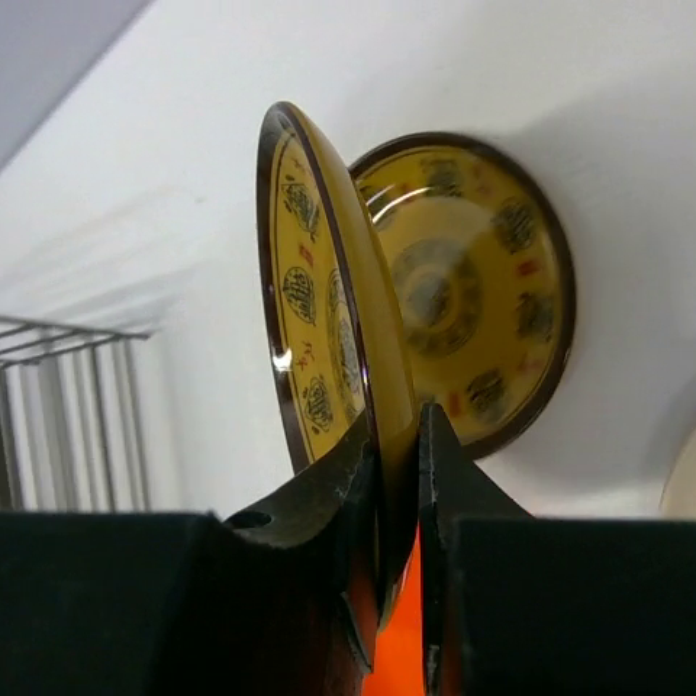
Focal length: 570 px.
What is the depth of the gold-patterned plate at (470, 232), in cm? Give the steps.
True size ~ 13.3 cm
Opposite edges: (437, 133), (525, 429)
Size in the image = sqrt((525 - 437)**2 + (429 - 133)**2) = 309 px
Distance from the camera = focal length * true size / size in the image = 570 * 13.3 / 309 = 24.5 cm
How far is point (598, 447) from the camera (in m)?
0.23
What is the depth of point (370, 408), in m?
0.11
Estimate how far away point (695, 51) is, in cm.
20.6
